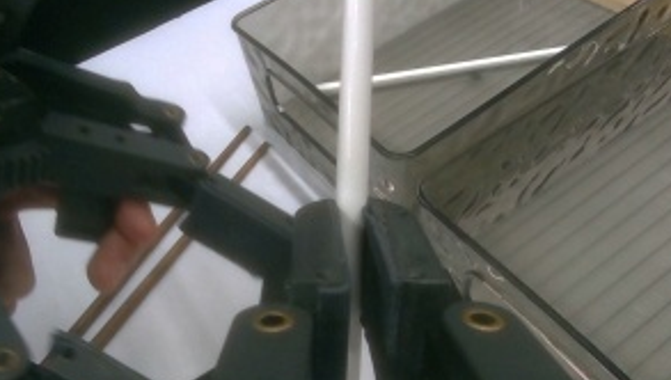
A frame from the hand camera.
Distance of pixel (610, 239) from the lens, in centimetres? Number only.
25.6
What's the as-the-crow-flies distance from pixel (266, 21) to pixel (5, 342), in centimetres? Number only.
25.2
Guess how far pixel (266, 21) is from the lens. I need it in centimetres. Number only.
30.6
